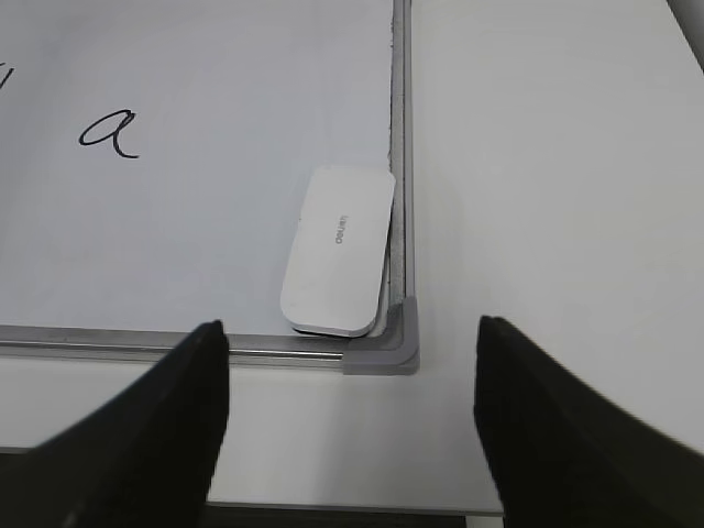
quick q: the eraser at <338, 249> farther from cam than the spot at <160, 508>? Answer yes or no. Yes
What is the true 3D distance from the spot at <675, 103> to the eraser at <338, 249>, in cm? 31.7 cm
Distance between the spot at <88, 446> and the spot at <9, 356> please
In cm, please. 33.4 cm
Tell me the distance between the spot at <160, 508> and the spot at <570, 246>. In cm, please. 35.1 cm
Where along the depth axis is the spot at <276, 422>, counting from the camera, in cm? 31.8 cm
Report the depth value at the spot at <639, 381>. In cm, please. 32.4 cm
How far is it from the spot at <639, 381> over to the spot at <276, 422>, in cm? 21.7 cm
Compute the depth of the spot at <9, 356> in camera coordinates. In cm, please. 34.7 cm
